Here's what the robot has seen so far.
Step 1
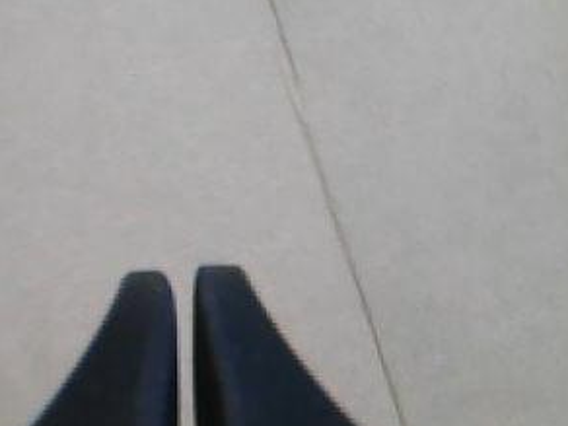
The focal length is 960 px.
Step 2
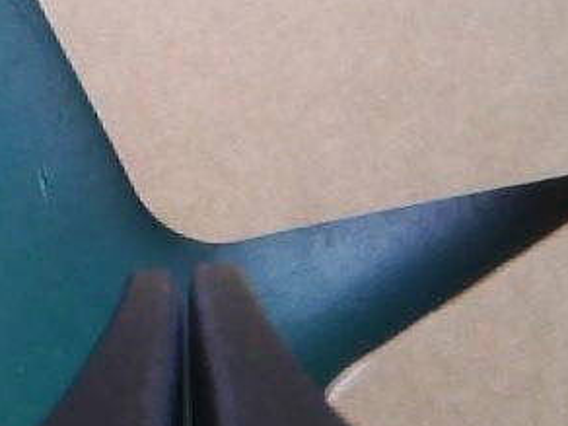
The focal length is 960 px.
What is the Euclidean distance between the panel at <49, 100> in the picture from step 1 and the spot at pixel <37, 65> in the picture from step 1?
1.2 cm
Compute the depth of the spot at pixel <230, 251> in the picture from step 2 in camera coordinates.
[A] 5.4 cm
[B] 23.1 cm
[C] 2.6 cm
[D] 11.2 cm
[B]
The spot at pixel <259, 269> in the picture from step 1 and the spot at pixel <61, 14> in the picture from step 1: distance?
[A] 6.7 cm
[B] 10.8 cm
[B]
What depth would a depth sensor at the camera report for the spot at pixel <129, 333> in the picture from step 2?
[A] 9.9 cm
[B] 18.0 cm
[A]
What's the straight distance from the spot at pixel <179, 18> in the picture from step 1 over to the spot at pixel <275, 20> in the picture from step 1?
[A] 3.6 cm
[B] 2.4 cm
[A]
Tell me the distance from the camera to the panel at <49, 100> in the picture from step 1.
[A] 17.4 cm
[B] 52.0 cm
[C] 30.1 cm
[C]
